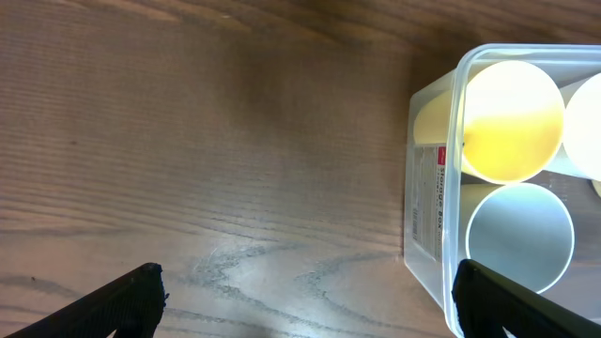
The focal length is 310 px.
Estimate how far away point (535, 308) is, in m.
0.064
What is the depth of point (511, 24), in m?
0.279
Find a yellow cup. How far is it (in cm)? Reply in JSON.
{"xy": [514, 101], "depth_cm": 21.5}
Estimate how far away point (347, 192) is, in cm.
27.7
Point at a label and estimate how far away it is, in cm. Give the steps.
Pixel: (428, 156)
Edges: (423, 248), (427, 147)
Size in the image = sqrt((427 - 423)^2 + (248 - 147)^2) = 101 px
Physical size ≈ 7.8 cm
Distance from the camera = focal length * physical size / size in the image = 310 * 7.8 / 101 = 23.9 cm
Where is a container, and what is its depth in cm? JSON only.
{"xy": [570, 62], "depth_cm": 19.3}
